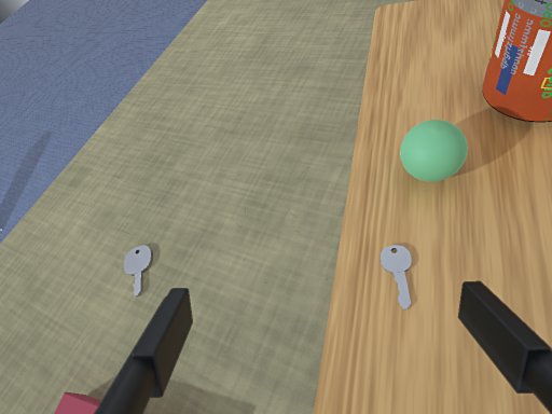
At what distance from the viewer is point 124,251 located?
0.300 m

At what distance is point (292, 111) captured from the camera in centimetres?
33.8

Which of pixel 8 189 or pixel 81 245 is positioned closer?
pixel 81 245

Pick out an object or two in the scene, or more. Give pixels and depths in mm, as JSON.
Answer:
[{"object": "ball", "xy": [433, 150], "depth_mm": 222}, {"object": "key", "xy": [398, 270], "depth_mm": 222}]

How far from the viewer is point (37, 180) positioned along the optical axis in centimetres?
192.2

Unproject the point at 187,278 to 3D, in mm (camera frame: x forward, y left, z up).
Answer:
(268, 69, -56)

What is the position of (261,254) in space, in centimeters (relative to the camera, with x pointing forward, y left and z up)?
(26.1, 1.1, -3.6)

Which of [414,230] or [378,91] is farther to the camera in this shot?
[378,91]

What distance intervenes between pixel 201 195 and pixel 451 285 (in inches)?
8.23

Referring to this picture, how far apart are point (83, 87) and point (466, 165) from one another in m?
2.676

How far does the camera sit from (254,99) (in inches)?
14.33

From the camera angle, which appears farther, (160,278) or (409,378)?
(160,278)

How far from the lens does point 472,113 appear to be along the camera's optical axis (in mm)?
276

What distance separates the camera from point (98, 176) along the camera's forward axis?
1.201 ft

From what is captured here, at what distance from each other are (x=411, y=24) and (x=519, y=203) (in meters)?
0.229

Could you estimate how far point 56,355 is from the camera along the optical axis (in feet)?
0.862

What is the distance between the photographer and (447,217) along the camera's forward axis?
235mm

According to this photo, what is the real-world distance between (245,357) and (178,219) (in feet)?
0.441
